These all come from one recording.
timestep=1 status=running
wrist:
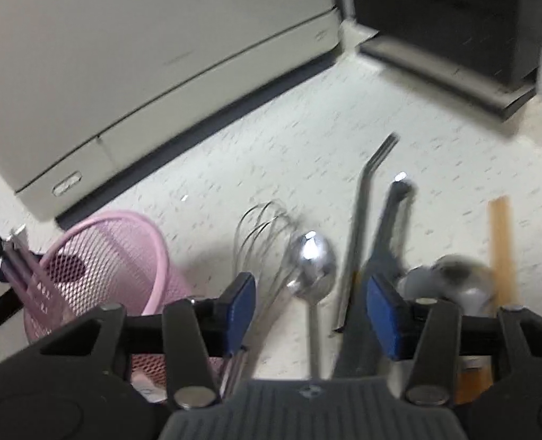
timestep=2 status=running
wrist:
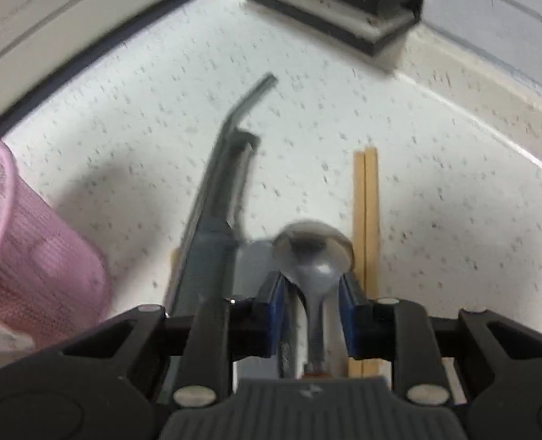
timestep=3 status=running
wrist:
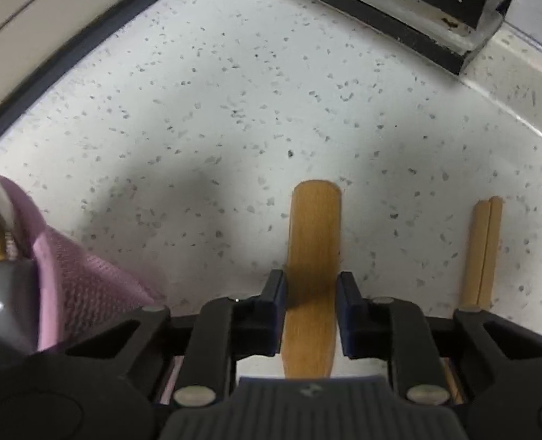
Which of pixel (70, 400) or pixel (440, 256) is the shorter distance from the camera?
pixel (70, 400)
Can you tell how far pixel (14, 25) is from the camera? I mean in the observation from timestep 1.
22.1cm
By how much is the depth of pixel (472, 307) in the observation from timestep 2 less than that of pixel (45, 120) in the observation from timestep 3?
4.8cm
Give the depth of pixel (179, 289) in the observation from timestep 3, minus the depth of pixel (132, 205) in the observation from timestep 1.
-16.7cm
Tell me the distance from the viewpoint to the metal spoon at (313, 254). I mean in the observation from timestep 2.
19.4cm
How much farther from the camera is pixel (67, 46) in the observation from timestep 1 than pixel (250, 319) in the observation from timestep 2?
16.0cm
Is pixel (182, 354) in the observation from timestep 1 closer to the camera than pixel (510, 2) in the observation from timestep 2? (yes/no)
yes
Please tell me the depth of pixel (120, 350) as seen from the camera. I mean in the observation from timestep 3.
7.8cm
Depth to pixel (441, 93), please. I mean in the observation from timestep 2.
24.2cm
